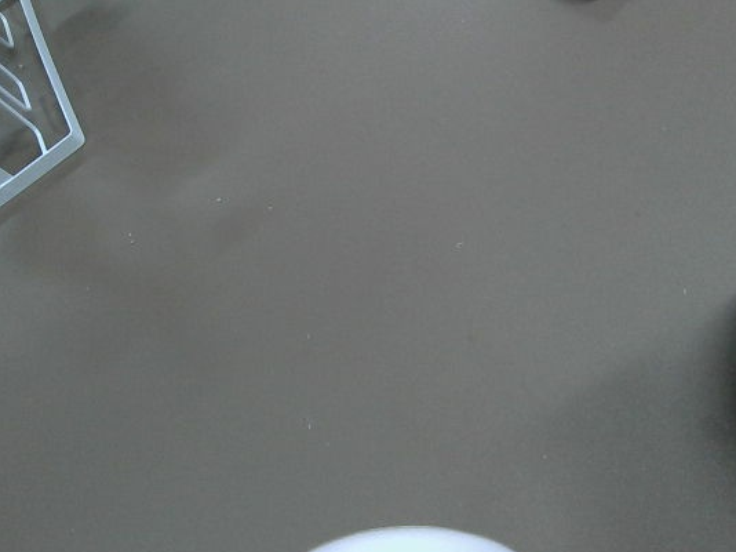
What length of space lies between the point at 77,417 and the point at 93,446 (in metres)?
0.022

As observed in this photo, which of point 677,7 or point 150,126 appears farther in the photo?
point 150,126

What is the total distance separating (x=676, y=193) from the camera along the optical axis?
1.039ft

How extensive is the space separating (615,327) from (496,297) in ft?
0.188

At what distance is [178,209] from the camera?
0.415 m

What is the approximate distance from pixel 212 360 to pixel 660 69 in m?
0.294

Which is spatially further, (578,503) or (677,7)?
(677,7)

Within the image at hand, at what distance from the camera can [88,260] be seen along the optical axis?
42.3cm

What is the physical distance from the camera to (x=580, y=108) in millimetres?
349

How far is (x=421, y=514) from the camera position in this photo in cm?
30.1

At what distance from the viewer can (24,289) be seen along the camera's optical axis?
1.419 ft

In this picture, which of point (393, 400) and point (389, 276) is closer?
point (393, 400)

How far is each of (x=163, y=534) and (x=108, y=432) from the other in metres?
0.071

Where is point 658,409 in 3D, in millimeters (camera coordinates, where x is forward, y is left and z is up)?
(285, -128, -59)

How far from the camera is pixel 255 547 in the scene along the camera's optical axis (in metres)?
0.319

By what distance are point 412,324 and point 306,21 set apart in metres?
0.238

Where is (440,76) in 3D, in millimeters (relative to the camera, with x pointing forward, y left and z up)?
(387, -44, 121)

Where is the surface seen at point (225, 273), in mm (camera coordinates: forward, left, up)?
(384, 86, 1)

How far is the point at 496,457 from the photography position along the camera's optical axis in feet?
0.981

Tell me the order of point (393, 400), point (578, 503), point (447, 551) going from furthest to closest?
point (393, 400), point (578, 503), point (447, 551)

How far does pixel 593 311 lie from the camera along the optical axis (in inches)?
12.16

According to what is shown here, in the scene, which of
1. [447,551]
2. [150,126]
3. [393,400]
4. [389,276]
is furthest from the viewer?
[150,126]

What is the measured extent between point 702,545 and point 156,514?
261 mm
